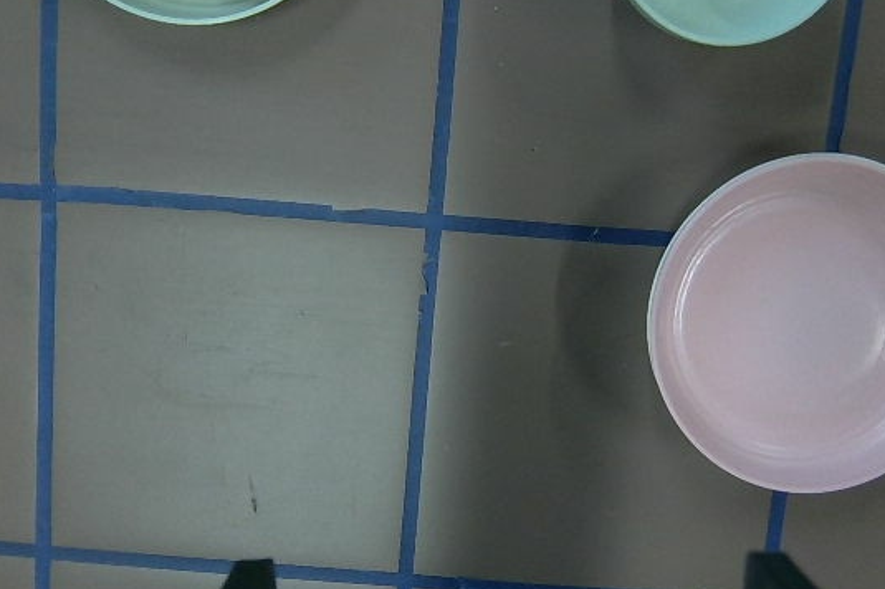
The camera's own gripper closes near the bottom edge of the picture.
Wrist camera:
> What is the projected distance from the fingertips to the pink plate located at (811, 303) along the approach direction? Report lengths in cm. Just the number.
33.2
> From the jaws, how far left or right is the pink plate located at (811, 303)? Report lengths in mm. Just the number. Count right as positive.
+216
